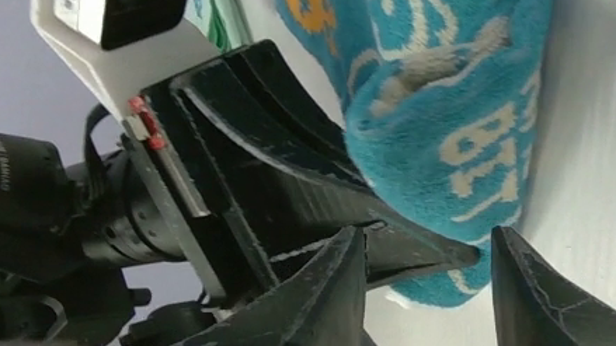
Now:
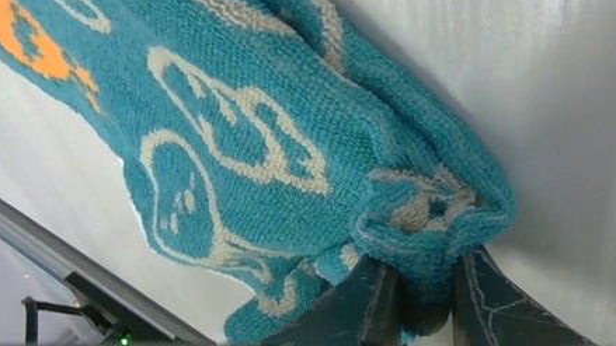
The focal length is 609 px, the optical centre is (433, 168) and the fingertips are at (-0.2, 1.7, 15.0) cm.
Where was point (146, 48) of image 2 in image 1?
out of view
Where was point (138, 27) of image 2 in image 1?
out of view
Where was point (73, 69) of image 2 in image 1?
[326, 15]
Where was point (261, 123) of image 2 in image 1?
out of view
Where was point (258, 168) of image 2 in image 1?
[405, 51]
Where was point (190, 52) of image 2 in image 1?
out of view
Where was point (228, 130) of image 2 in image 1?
[386, 22]
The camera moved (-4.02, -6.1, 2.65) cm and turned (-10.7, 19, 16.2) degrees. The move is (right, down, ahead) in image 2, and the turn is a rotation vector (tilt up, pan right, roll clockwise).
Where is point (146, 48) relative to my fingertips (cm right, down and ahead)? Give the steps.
Match in image 1: out of view, so can't triangulate
Estimated depth ≈ 15.0 cm
Right of the camera = (x - centre x) · depth / focal length = (146 - 433) · 15.0 / 609 = -7.1 cm
Down from the camera = (y - centre y) · depth / focal length = (48 - 168) · 15.0 / 609 = -3.0 cm
From the fingertips = (right, down, depth) - fingertips = (-7.1, -3.0, 15.0) - (-0.2, 1.7, 15.0) = (-6.9, -4.7, 0.0) cm
Is that point where the fingertips would close? no
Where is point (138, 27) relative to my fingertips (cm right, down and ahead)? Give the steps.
Match in image 1: out of view, so can't triangulate
Estimated depth ≈ 14.5 cm
Right of the camera = (x - centre x) · depth / focal length = (138 - 433) · 14.5 / 609 = -7.0 cm
Down from the camera = (y - centre y) · depth / focal length = (27 - 168) · 14.5 / 609 = -3.4 cm
From the fingertips = (right, down, depth) - fingertips = (-7.0, -3.4, 14.5) - (-0.2, 1.7, 15.0) = (-6.8, -5.1, -0.5) cm
Is that point where the fingertips would close? no
